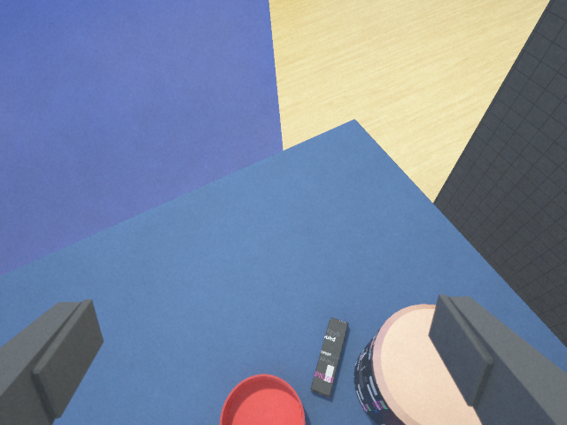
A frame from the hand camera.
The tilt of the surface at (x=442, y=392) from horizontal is 0°.
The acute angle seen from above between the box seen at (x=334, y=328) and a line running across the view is 71°.
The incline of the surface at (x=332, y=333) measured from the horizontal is 0°.
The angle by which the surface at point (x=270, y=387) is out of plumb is 90°.
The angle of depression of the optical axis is 59°.
